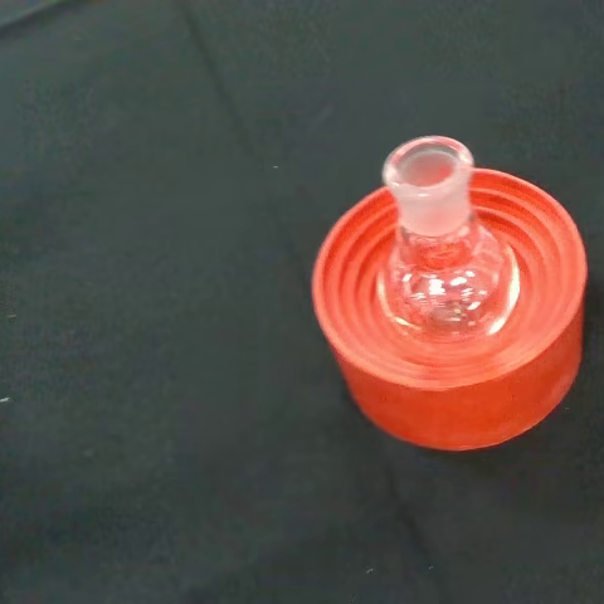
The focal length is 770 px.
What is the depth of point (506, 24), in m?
0.41
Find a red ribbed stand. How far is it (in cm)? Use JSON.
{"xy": [448, 395], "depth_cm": 24.5}
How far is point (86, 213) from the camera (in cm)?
40.0
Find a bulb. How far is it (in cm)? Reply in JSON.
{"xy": [448, 282], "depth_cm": 25.8}
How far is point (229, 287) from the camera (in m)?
0.35
